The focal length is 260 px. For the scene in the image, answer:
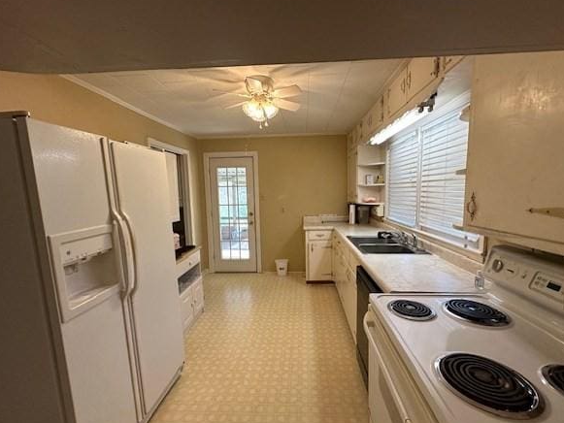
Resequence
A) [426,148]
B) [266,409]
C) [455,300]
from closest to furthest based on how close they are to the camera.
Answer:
[455,300] < [266,409] < [426,148]

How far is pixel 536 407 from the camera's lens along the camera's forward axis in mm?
611

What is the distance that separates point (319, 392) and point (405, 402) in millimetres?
1278

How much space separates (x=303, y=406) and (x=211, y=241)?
3.38 metres

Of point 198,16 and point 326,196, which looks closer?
point 198,16

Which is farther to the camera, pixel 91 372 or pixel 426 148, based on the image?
pixel 426 148

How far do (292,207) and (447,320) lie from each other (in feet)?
11.6

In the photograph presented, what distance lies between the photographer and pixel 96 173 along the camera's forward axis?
1336 mm

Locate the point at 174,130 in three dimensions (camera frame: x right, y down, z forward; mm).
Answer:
(-1548, -1165, 3809)

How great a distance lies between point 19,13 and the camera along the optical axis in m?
0.44

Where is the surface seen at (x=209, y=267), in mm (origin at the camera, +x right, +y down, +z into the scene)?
(-1317, 1028, 4717)

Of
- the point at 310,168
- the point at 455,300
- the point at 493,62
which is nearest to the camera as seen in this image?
the point at 493,62

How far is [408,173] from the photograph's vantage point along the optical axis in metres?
2.82

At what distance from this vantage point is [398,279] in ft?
4.99

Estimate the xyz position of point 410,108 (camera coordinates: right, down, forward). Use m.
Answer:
(0.88, -0.70, 1.75)

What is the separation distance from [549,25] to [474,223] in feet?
2.99

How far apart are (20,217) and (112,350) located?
78 centimetres

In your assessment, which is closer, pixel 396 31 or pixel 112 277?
pixel 396 31

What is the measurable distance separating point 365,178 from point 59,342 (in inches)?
138

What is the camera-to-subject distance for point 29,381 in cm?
113

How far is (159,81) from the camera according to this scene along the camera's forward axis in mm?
2230

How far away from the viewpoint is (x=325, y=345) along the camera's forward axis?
7.82ft

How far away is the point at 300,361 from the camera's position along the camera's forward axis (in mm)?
2169
